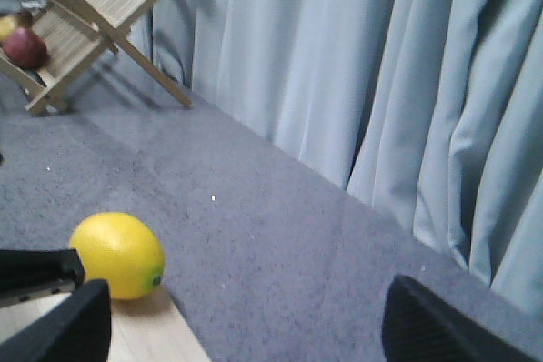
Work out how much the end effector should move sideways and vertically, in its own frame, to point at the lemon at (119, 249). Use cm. 10.1 cm to the left / 9.2 cm down
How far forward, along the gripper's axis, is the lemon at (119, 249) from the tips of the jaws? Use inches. 8.0 in
